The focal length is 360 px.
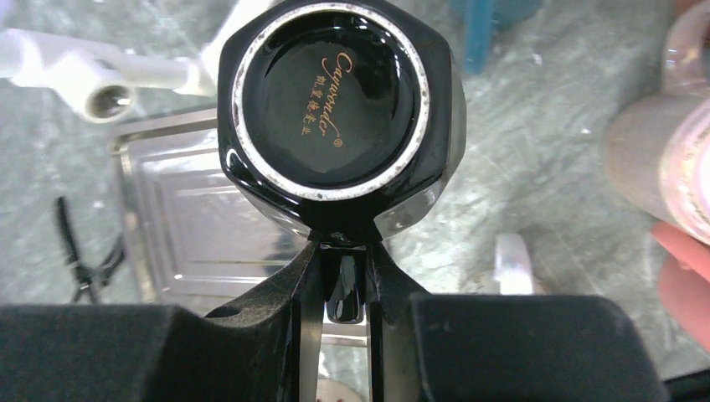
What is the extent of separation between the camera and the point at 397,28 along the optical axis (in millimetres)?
89

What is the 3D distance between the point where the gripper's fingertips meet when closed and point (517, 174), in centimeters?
21.0

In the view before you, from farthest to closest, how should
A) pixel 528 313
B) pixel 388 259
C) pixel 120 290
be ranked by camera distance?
1. pixel 120 290
2. pixel 388 259
3. pixel 528 313

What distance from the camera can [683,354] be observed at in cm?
28.8

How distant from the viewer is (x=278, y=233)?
1.286 feet

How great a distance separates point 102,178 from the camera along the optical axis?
46.8cm

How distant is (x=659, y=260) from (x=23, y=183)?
0.769 m

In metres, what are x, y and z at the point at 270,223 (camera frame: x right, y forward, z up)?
(-0.098, 0.392, -0.026)

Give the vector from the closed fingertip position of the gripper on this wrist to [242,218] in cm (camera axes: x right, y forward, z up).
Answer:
(-12.7, 25.5, -0.2)

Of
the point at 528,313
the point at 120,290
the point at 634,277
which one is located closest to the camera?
the point at 528,313

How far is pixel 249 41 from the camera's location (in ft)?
0.294

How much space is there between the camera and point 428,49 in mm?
91

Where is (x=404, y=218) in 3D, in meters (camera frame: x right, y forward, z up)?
(0.012, 0.103, -0.005)

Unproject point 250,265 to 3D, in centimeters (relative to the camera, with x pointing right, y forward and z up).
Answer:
(-12.7, 41.4, -7.6)

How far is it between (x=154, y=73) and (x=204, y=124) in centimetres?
10.0

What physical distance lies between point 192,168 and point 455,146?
1.266 feet

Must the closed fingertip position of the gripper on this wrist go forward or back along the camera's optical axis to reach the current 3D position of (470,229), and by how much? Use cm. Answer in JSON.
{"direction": "forward", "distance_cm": 17.6}

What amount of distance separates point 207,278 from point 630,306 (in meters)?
0.432

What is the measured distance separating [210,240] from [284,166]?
37.8 centimetres

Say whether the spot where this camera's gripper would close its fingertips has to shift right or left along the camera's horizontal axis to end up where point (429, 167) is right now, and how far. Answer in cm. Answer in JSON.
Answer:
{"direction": "right", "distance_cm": 2.2}

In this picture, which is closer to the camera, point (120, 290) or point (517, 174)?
point (517, 174)

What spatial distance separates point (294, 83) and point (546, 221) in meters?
0.277

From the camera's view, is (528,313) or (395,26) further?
(395,26)

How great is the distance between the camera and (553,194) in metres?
0.297

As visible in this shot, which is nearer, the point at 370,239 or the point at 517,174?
the point at 370,239

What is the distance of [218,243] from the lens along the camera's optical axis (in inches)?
16.65

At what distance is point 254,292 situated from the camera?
8.9 centimetres
